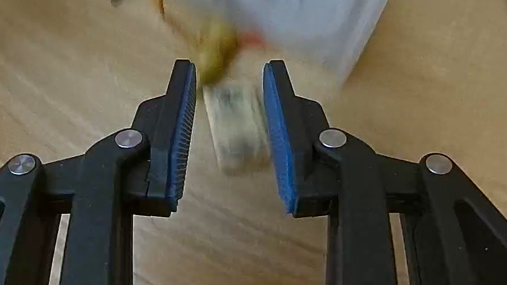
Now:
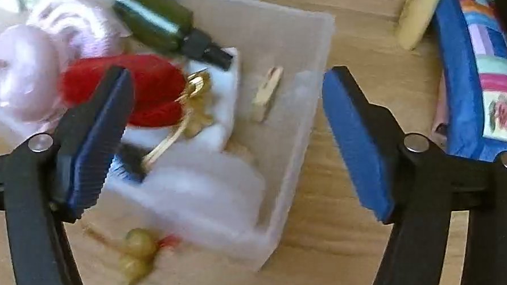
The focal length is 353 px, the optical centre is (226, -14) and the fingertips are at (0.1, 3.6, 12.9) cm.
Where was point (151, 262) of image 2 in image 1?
[229, 58]
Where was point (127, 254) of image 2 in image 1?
[203, 43]
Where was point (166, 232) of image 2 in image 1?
[247, 29]
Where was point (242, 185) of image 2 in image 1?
out of view
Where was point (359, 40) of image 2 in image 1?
out of view
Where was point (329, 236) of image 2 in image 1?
[415, 56]
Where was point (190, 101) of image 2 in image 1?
out of view
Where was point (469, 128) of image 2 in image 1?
out of view
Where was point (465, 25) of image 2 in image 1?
out of view
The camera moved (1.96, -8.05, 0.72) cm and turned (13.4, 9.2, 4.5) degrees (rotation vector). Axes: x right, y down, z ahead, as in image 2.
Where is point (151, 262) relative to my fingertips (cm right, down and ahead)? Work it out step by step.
Same point in image 1: (229, 58)
Lens distortion: too large to triangulate
Depth by eye: about 15.7 cm
Right of the camera: about -4.4 cm
Down from the camera: about 16.3 cm
Offset = (right, down, depth) - fingertips = (-4.4, 16.3, 15.7) - (0.1, 3.6, 12.9) = (-4.5, 12.7, 2.8) cm
Between the fingers? no
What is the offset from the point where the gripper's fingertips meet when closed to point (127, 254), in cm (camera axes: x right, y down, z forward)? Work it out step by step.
Same point in image 1: (203, 43)
Lens distortion: too large to triangulate
Depth by eye: about 15.2 cm
Right of the camera: about -5.6 cm
Down from the camera: about 15.3 cm
Offset = (right, down, depth) - fingertips = (-5.6, 15.3, 15.2) - (0.1, 3.6, 12.9) = (-5.7, 11.7, 2.3) cm
Between the fingers? no
